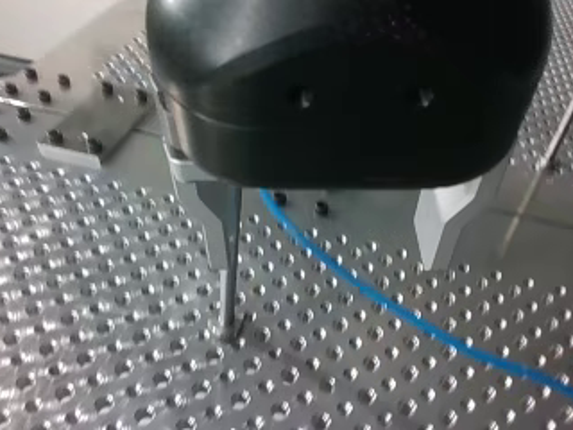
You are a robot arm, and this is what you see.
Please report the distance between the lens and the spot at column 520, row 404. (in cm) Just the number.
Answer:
27.6
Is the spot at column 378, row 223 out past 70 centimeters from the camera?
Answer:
no
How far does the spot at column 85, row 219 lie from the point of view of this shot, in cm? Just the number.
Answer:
34.7
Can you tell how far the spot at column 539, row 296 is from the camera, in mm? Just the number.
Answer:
335
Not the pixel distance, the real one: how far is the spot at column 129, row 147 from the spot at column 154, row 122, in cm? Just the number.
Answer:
3.9
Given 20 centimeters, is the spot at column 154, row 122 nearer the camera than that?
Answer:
no
